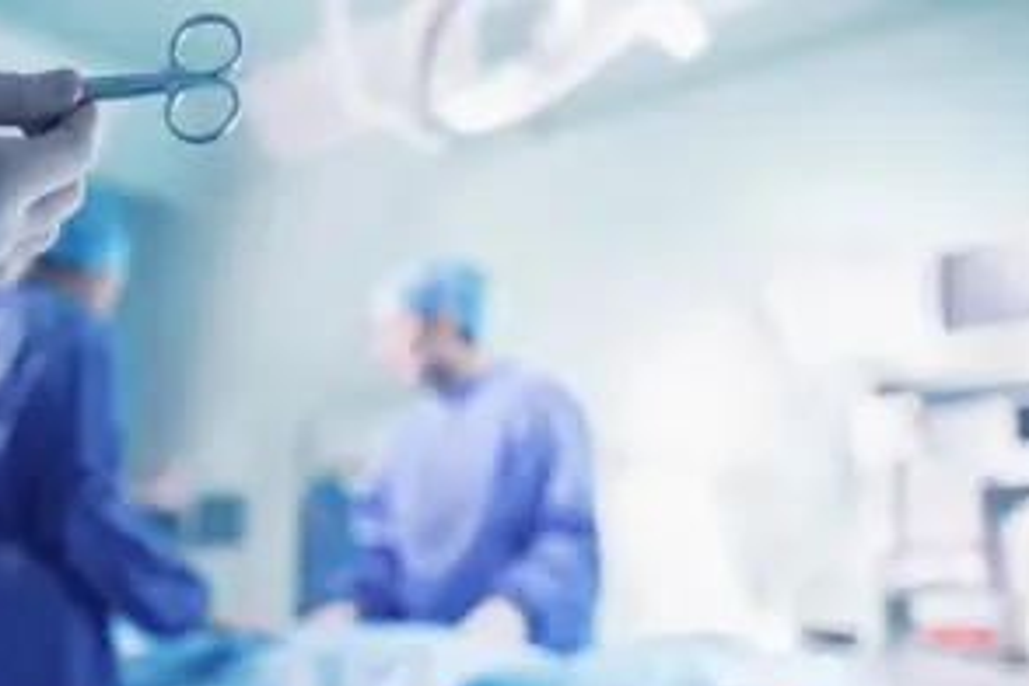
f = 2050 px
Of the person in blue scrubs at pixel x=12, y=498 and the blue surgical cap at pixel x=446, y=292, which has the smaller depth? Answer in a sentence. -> That's the person in blue scrubs.
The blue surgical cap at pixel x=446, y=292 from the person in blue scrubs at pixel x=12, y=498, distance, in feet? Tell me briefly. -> Just about 4.2 feet.
